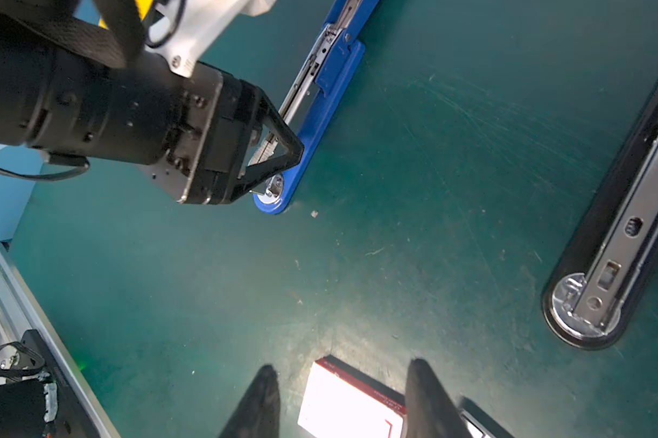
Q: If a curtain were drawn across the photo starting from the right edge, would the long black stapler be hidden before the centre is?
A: yes
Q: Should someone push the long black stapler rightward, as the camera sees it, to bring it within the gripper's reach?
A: no
